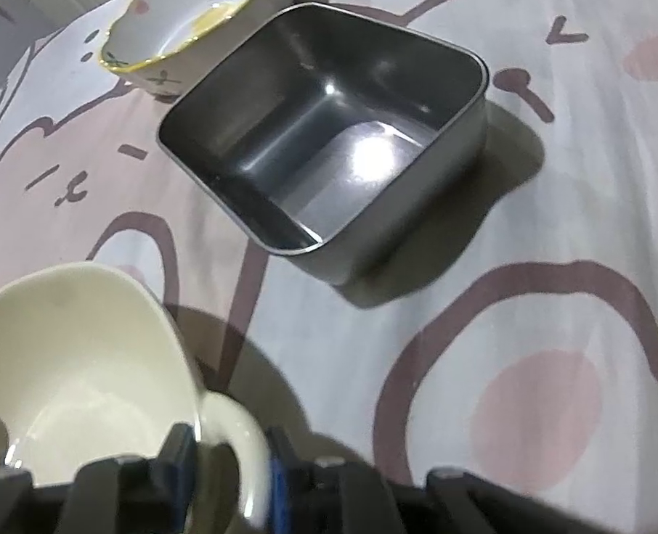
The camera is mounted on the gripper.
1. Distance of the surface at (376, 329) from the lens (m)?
0.194
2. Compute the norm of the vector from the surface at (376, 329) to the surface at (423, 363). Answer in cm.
2.3
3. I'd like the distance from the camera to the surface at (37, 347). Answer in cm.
20.1
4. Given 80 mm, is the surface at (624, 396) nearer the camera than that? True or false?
false
